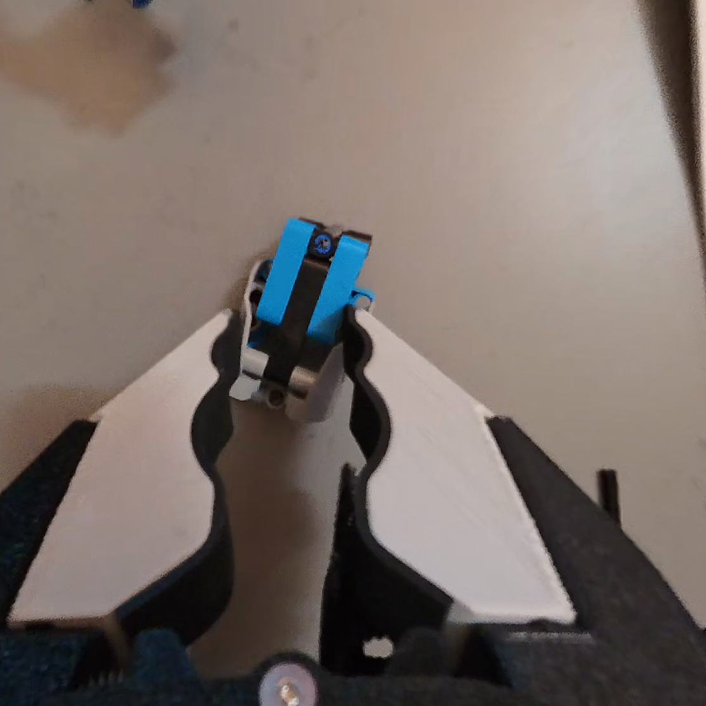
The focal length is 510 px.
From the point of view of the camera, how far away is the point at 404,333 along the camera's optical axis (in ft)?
0.611

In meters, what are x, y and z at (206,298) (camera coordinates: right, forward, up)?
(-0.055, 0.182, 0.020)

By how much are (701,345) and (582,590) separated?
0.153 metres

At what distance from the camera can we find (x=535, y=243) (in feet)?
0.603

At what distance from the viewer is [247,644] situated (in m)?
0.200

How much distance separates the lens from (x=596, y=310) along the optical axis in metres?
0.187

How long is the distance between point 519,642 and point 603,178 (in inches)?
6.41

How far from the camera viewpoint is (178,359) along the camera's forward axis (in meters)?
0.107

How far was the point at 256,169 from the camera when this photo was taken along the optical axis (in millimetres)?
177

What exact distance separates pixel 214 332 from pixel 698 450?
175 mm

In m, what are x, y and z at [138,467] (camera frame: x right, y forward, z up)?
(-0.035, 0.079, -0.019)

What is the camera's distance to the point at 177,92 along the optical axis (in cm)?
17.3

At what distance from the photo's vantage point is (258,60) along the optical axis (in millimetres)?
173

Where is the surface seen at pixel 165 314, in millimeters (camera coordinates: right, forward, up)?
(-70, 182, 14)

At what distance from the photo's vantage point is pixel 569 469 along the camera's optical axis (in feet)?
0.638
